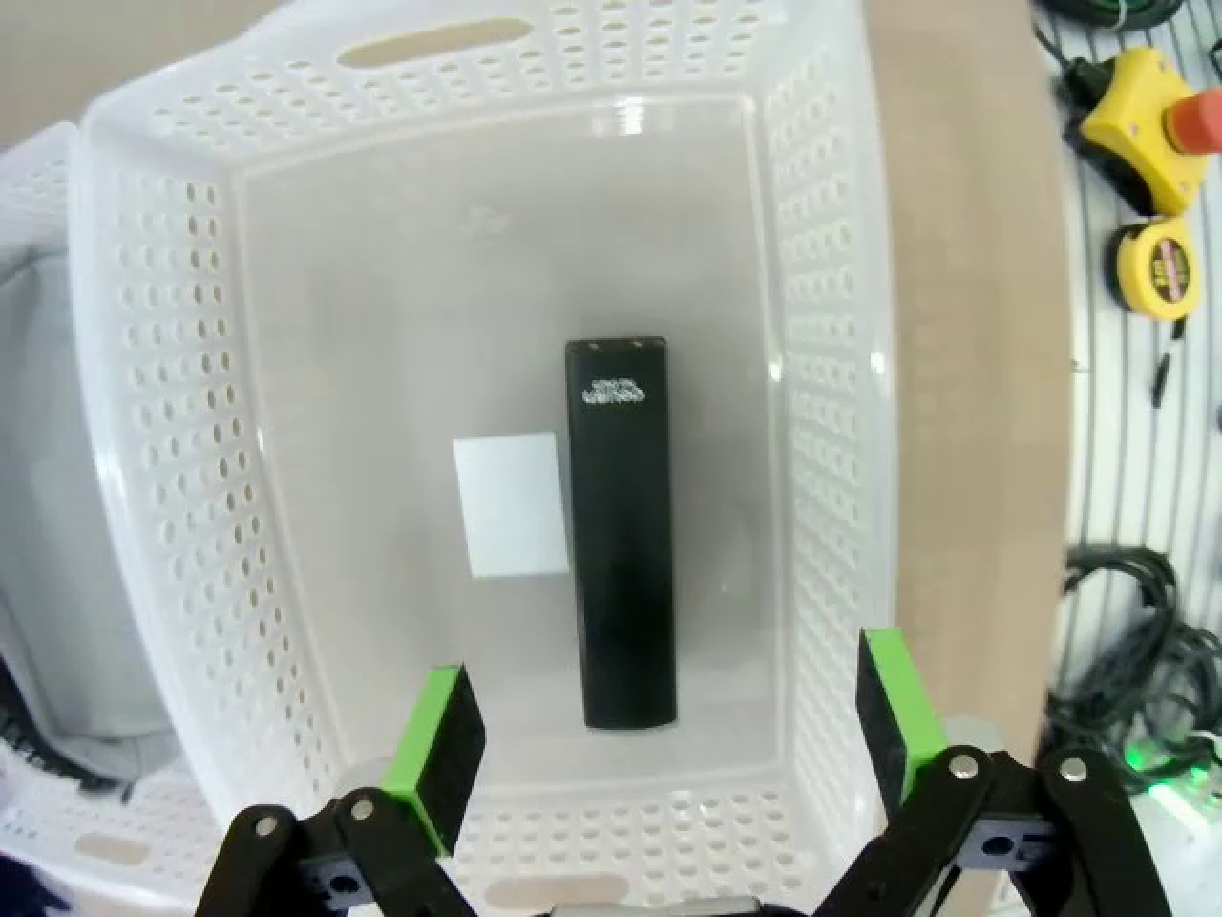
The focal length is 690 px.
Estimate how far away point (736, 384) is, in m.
0.227
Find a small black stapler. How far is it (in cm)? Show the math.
Position in the image: (621, 533)
Edges: (615, 339), (630, 731)
Apparent size = sqrt((630 - 615)^2 + (731 - 339)^2) = 392 px
Real size ≈ 11.3 cm
Distance from the camera = focal length * real size / apparent size = 690 * 11.3 / 392 = 19.9 cm
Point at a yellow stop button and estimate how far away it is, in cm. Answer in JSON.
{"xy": [1146, 125], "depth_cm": 27.0}
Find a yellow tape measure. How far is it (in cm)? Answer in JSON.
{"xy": [1169, 268], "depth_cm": 30.2}
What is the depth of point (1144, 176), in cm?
28.9
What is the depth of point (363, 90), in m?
0.173
